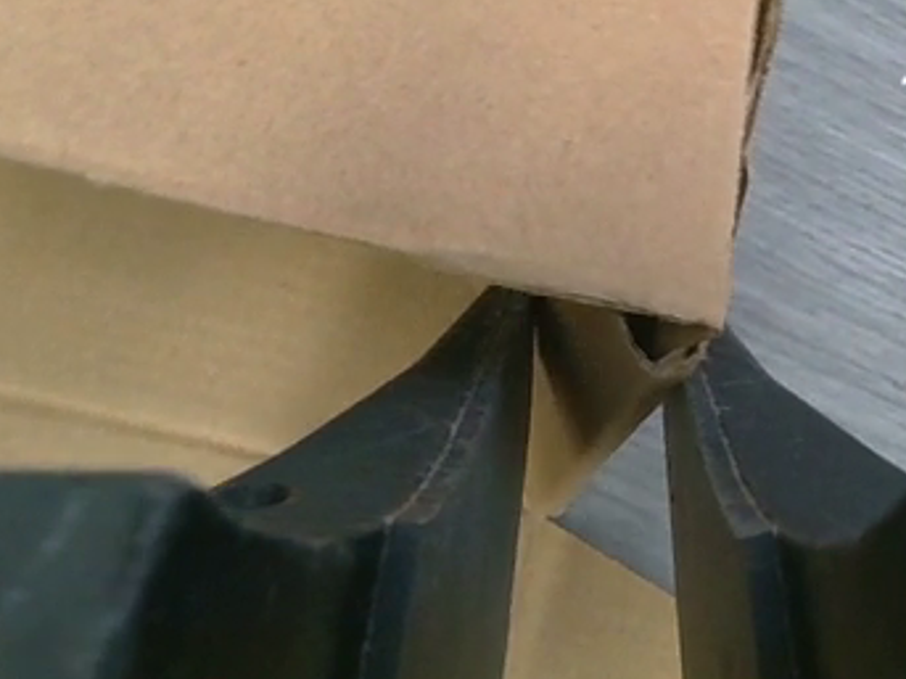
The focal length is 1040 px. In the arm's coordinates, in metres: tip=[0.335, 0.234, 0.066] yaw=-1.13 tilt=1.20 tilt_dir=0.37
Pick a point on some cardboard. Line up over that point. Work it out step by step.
Cardboard: at (165, 112)
Where the gripper would land: (592, 313)
Error right in the picture ≈ -0.050 m
Error up in the picture ≈ 0.008 m
Picture right, in the arm's axes = (cos(yaw), sin(yaw)) = (cos(-1.13), sin(-1.13)) = (0.427, -0.904)
Picture up, in the arm's axes = (-sin(yaw), cos(yaw)) = (0.904, 0.427)
Move = error right × picture right + error up × picture up = -0.050 × (0.427, -0.904) + 0.008 × (0.904, 0.427) = (-0.014, 0.049) m
Goal = tip + move = (0.335, 0.234) + (-0.014, 0.049) = (0.321, 0.283) m
Distance to move = √((-0.014)² + 0.049²) = 0.051 m
Lined up before moving (within 0.02 m)? 0.051 ≥ 0.02, so no
